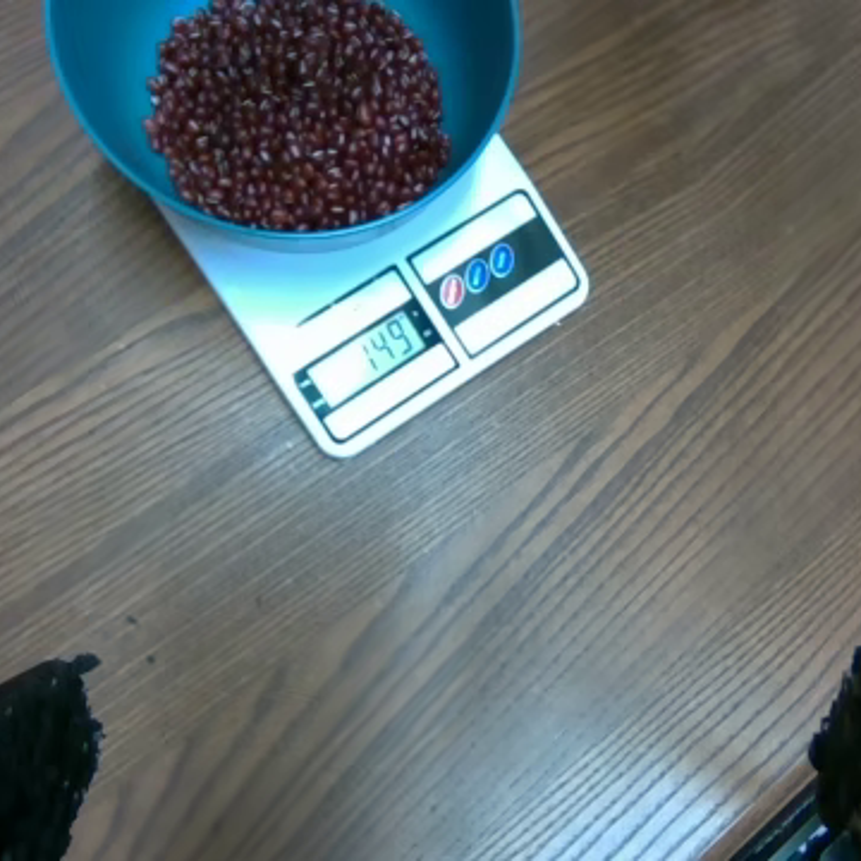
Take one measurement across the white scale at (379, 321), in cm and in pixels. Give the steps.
Actual size ≈ 15.3 cm
Edges: (249, 340), (518, 162)
Size in pixels = √((518 − 249)² + (340 − 162)²) = 323 px
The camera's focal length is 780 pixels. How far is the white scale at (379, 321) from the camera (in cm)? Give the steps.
Distance = focal length × actual size ÷ size in pixels = 780 × 15.3 ÷ 323 = 36.9 cm
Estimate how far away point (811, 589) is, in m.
0.397
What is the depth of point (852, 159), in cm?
43.1
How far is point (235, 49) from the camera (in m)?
0.328
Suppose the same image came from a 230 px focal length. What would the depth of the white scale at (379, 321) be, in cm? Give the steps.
Distance = focal length × actual size ÷ size in pixels = 230 × 15.3 ÷ 323 = 10.9 cm
